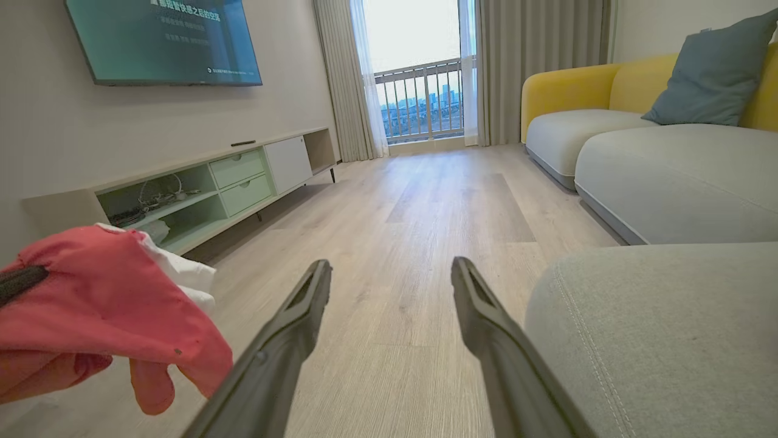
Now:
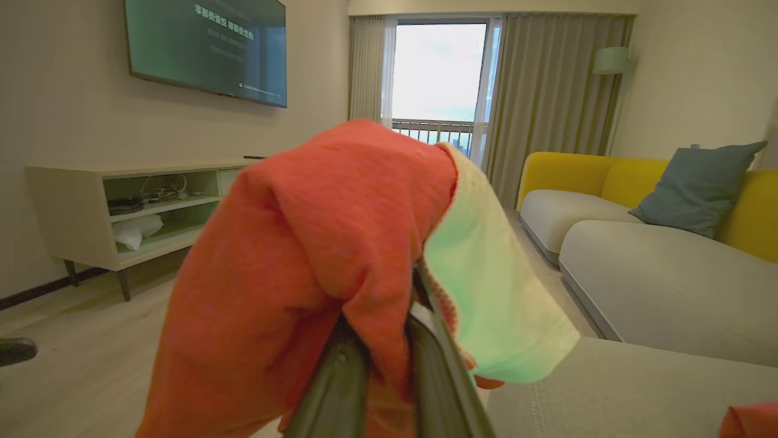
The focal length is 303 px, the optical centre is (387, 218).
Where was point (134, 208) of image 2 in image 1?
[136, 218]
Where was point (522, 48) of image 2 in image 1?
out of view
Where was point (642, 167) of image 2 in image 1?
[650, 66]
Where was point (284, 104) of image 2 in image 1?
[259, 82]
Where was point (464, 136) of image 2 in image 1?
[453, 75]
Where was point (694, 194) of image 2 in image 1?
[710, 82]
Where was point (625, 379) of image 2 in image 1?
[676, 281]
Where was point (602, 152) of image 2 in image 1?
[603, 60]
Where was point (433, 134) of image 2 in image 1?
[419, 80]
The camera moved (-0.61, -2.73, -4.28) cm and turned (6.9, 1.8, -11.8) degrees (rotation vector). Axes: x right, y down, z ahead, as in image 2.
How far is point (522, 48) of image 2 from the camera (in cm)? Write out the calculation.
In image 1: out of view, so can't triangulate
Depth by eye ≈ 328.4 cm
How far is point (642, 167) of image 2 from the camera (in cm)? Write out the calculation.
In image 1: (650, 66)
Lens distortion: too large to triangulate
Depth by eye ≈ 194.1 cm
